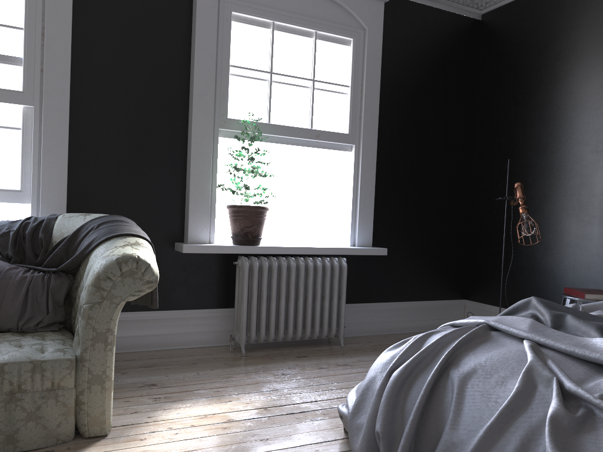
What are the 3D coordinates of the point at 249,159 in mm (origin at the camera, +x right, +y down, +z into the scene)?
(-429, -638, 4343)

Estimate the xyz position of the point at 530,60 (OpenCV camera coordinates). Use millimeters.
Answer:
(2290, -1753, 5212)

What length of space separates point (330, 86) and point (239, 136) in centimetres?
103

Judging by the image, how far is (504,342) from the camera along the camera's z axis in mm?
2342

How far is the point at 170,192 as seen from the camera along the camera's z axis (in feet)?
14.5

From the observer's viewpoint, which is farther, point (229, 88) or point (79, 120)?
point (229, 88)

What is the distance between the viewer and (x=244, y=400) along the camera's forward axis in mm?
3301

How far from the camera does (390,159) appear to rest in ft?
17.7

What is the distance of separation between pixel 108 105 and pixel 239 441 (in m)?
2.85

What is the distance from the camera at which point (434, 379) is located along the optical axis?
7.32 ft

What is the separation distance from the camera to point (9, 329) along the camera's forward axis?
294 cm

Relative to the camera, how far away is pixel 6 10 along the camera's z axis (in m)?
3.76

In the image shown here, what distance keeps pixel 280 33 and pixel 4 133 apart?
2.42 m

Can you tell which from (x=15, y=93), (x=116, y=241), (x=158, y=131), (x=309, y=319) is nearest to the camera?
(x=116, y=241)

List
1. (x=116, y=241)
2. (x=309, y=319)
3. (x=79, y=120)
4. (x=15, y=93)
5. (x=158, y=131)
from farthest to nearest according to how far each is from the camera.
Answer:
(x=309, y=319) → (x=158, y=131) → (x=79, y=120) → (x=15, y=93) → (x=116, y=241)

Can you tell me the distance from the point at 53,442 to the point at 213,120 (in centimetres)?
279

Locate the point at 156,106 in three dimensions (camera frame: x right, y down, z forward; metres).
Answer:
(-1.20, -1.08, 4.33)

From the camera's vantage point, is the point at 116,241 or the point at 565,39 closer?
the point at 116,241

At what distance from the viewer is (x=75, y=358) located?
265 cm

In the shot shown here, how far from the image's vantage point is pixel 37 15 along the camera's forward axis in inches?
150

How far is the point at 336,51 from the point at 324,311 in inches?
96.4

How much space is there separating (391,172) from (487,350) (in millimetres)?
3332

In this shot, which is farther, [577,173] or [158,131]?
[577,173]
